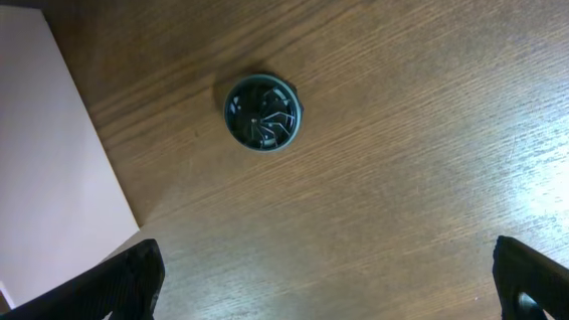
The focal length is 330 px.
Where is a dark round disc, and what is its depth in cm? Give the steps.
Location: (262, 116)
Endpoints: (224, 112), (301, 112)
Span in pixels = 301 - 224 = 77 px
Real span ≈ 5.2 cm
Depth = focal length × real span / span in pixels = 330 × 5.2 / 77 = 22.3 cm
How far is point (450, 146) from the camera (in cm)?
23.0
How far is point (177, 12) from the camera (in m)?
0.229
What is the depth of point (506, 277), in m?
0.088
